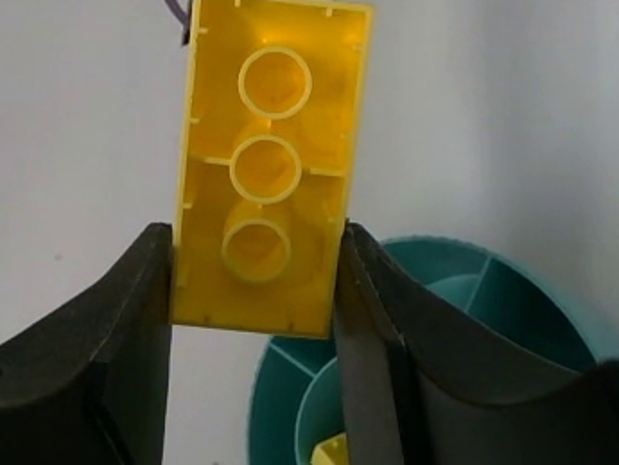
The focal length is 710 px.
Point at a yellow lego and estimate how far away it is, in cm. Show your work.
Position in the image: (277, 72)
Edge pixels: (184, 154), (350, 172)
Size in pixels = sqrt((350 - 184)**2 + (172 - 154)**2) = 167 px
Actual size ~ 3.1 cm
Distance from the camera = focal length * actual size / size in pixels = 710 * 3.1 / 167 = 13.2 cm
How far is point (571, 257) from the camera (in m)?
0.323
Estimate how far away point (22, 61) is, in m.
0.701
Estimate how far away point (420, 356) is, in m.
0.080
